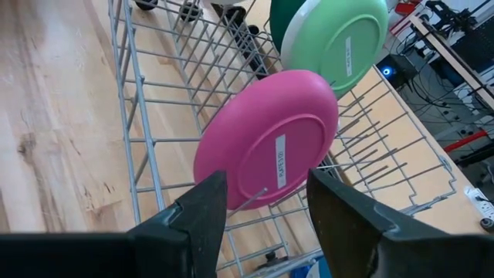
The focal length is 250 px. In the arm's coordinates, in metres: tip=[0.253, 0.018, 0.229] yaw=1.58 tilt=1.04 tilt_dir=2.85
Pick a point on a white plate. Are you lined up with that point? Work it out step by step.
White plate: at (297, 20)
Where the gripper would land if it went straight down: (159, 263)
Error right in the picture: about 0.132 m
Error up in the picture: about 0.375 m
Picture right, in the arm's axes = (cos(yaw), sin(yaw)) = (cos(1.58), sin(1.58)) = (-0.009, 1.000)
Picture up, in the arm's axes = (-sin(yaw), cos(yaw)) = (-1.000, -0.009)
Move = error right * picture right + error up * picture up = 0.132 * (-0.009, 1.000) + 0.375 * (-1.000, -0.009) = (-0.376, 0.129) m
Goal = tip + move = (0.253, 0.018) + (-0.376, 0.129) = (-0.123, 0.147) m
Distance to move = sqrt((-0.376)^2 + 0.129^2) = 0.398 m
Lined up (within 0.02 m)? 0.398 >= 0.02, so no
